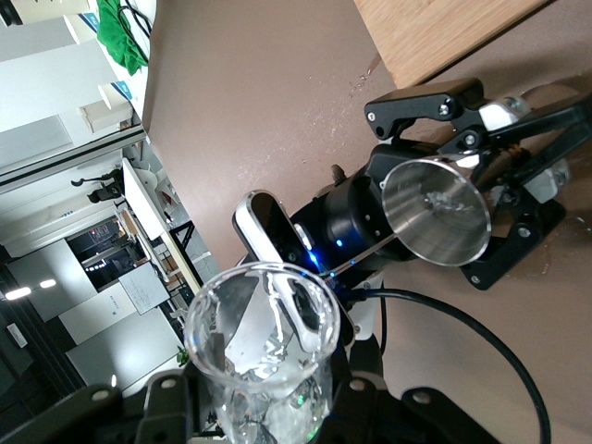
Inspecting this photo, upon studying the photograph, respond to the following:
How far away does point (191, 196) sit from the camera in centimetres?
107.5

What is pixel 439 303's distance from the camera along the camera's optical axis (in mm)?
242

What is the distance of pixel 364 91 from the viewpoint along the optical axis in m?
0.32

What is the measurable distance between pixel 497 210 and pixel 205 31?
0.49m

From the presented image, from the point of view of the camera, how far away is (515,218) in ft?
0.57

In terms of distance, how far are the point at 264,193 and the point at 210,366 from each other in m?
0.13

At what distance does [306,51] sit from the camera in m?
0.35

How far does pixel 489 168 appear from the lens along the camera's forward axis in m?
0.15

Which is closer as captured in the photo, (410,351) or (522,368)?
(522,368)

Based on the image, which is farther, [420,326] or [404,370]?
[404,370]

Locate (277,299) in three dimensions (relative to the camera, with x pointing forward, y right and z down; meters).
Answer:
(0.157, -0.009, 0.033)

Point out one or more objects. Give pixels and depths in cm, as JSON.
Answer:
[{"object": "jigger", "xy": [437, 211], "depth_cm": 17.8}, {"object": "cup", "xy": [260, 334], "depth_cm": 15.4}]

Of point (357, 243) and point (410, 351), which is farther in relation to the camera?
point (410, 351)

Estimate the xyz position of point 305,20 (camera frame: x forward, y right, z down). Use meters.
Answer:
(0.335, 0.007, -0.191)

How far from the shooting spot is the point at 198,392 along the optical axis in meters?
0.12

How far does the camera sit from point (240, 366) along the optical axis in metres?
0.15

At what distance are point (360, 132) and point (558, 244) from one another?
7.40 inches
